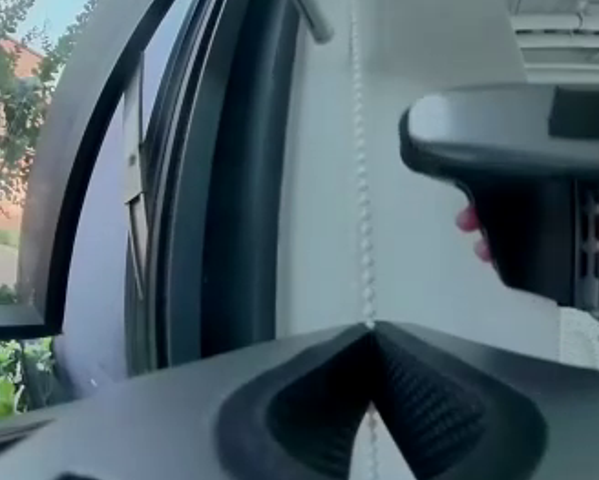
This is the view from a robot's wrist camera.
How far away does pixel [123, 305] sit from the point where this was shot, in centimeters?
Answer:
28.4 centimeters
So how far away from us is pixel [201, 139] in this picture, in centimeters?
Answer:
20.9 centimeters
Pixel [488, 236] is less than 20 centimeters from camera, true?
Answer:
Yes
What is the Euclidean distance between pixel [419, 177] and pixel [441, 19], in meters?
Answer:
0.172 meters
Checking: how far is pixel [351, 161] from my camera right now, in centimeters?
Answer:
22.6 centimeters
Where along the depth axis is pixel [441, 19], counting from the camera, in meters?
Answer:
0.190 meters
